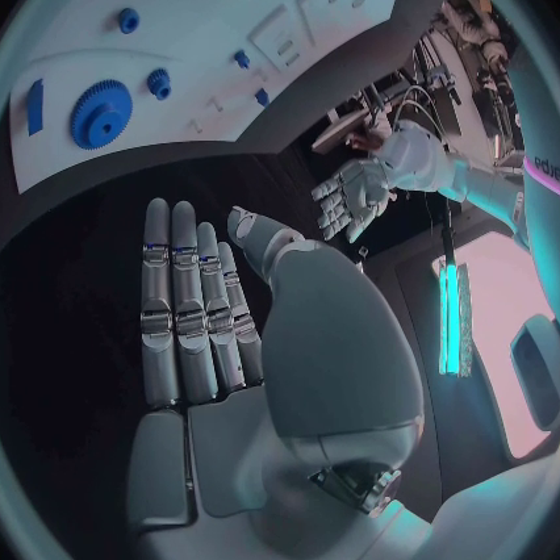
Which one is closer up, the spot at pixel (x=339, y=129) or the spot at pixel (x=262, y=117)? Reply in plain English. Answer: Out of the spot at pixel (x=339, y=129) and the spot at pixel (x=262, y=117), closest to the camera is the spot at pixel (x=262, y=117).
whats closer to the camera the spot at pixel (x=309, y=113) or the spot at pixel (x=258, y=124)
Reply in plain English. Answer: Of the spot at pixel (x=258, y=124) and the spot at pixel (x=309, y=113), the one nearer the lens is the spot at pixel (x=258, y=124).
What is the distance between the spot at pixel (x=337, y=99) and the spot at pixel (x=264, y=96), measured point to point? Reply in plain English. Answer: As the crow flies, the spot at pixel (x=337, y=99) to the spot at pixel (x=264, y=96) is 38.0cm.
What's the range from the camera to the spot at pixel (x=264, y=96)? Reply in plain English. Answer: The range from the camera to the spot at pixel (x=264, y=96) is 24.0cm.
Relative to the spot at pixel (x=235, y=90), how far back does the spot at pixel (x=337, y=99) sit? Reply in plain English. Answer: The distance from the camera to the spot at pixel (x=337, y=99) minus the distance to the spot at pixel (x=235, y=90) comes out to 25.2cm.
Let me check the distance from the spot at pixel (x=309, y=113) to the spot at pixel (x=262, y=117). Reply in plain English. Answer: The real-world distance between the spot at pixel (x=309, y=113) and the spot at pixel (x=262, y=117) is approximately 23.0cm.
